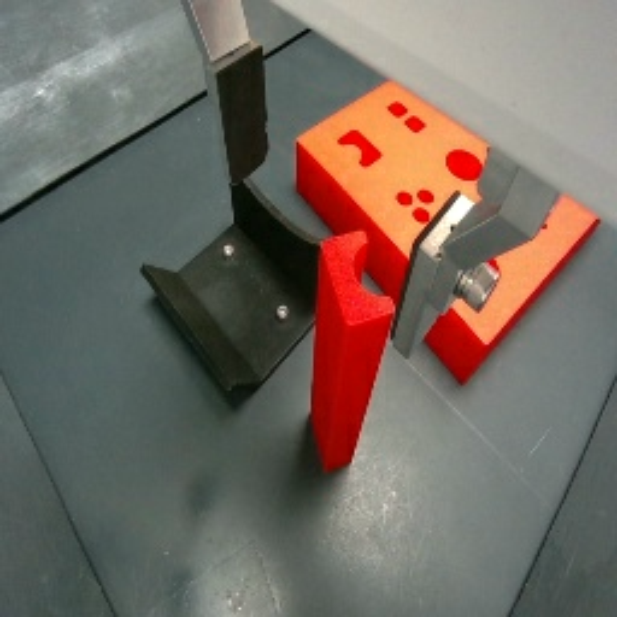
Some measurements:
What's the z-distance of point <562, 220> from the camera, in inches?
Point <562, 220> sits about 13.1 inches away.
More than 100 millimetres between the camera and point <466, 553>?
Yes.
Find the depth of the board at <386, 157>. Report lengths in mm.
Depth: 365 millimetres.
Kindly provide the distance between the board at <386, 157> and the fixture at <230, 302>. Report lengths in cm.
Approximately 18.3 centimetres.
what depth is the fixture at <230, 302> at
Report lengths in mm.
339 millimetres, roughly.
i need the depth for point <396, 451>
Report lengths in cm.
Estimated at 29.0 centimetres.
